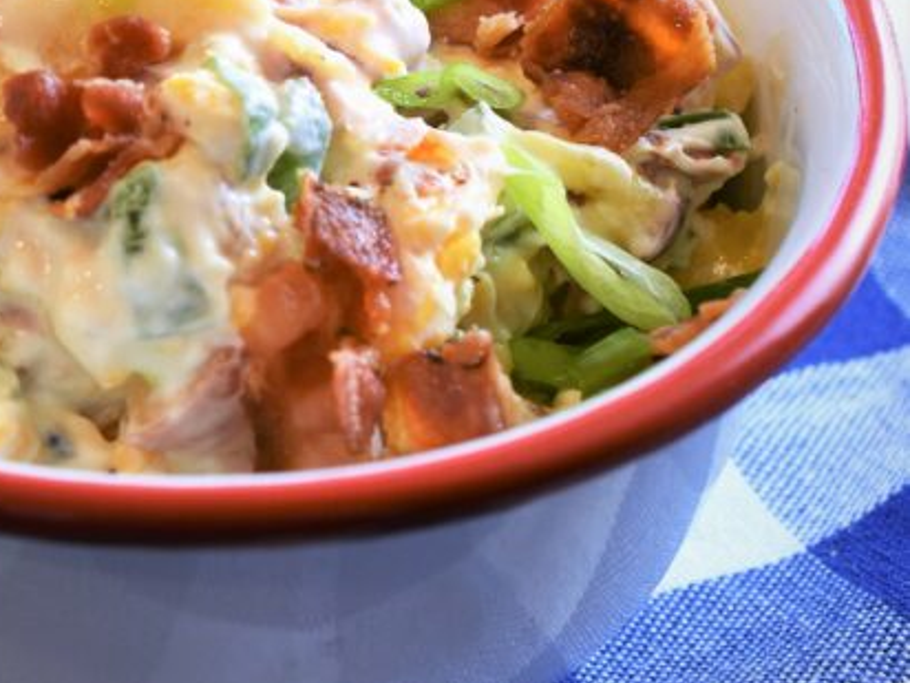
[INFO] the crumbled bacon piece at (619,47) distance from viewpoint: 35.3cm
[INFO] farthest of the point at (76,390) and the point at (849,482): the point at (849,482)
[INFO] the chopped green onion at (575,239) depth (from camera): 33.2cm
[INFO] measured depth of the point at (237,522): 29.1cm
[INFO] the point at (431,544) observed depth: 30.1cm
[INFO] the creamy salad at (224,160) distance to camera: 31.9cm
